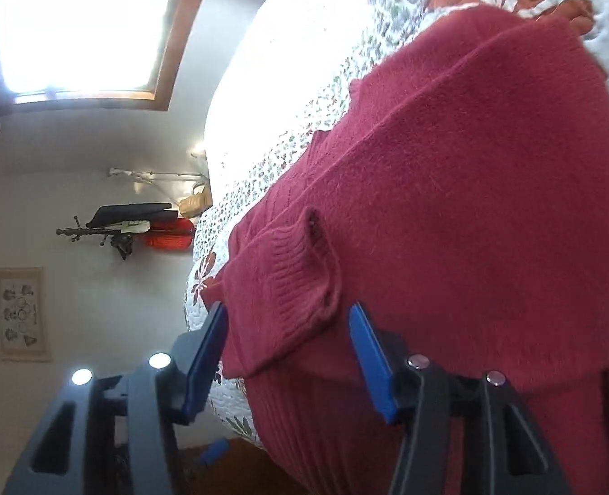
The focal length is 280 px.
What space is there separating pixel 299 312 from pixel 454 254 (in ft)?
0.408

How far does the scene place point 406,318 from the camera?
150 millimetres

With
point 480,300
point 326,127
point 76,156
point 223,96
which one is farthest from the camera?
point 76,156

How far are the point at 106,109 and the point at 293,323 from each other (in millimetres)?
2537

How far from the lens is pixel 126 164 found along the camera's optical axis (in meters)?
2.460

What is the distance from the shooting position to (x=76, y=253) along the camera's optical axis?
195.7 centimetres

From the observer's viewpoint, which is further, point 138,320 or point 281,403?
point 138,320

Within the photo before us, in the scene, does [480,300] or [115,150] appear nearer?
[480,300]

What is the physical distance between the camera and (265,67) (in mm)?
804

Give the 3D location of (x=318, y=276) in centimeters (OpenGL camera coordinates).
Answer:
(1.0, -2.0, -19.9)

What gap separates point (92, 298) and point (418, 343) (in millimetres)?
2727

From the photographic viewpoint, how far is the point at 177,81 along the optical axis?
170.2 centimetres

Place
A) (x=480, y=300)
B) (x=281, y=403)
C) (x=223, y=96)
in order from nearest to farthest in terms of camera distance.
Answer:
(x=480, y=300), (x=281, y=403), (x=223, y=96)

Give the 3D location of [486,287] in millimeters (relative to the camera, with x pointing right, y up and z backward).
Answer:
(91, -20, -117)

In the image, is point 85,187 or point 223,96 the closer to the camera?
point 223,96

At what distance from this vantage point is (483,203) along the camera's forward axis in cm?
11.4

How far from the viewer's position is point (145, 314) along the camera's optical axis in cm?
222.2

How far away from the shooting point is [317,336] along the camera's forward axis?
201mm

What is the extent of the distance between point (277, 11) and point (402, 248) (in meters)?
0.969

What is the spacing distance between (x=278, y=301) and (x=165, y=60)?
2091 millimetres

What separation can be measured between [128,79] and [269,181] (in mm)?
2204

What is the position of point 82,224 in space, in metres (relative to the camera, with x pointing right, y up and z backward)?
(-2.124, 0.214, -2.050)

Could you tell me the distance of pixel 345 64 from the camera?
1.102 feet
